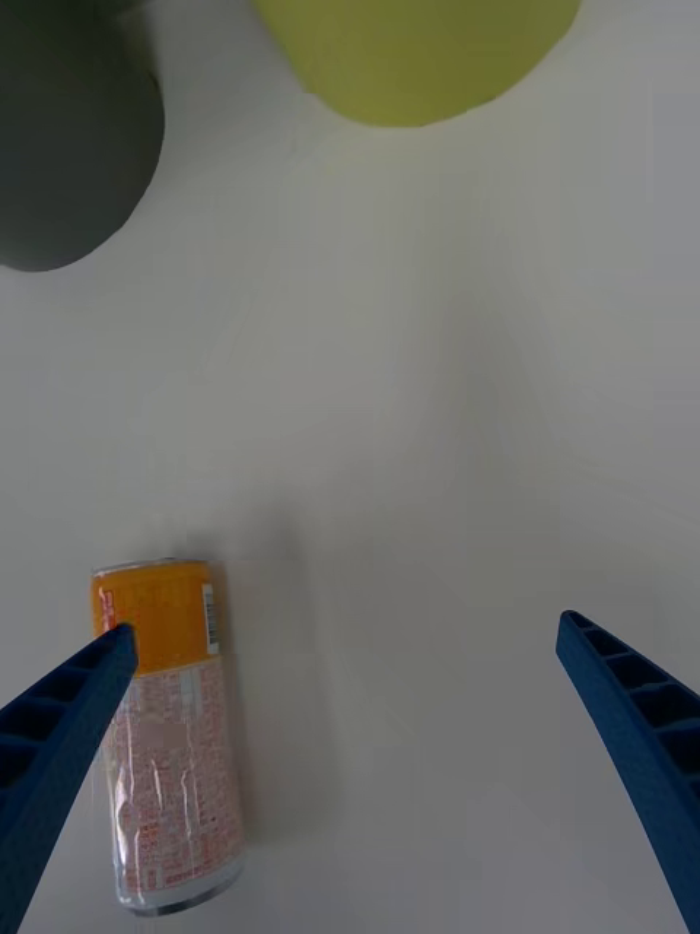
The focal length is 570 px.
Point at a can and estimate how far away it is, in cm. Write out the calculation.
Location: (166, 730)
Opposite edges: (155, 562), (183, 908)
Span in the image = √((183 - 155)² + (908 - 562)²) = 347 px
Physical span ≈ 12.9 cm
Depth = focal length · physical span / span in the image = 570 · 12.9 / 347 = 21.2 cm
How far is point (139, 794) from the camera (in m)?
0.22
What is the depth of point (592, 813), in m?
0.22
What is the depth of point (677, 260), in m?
0.24
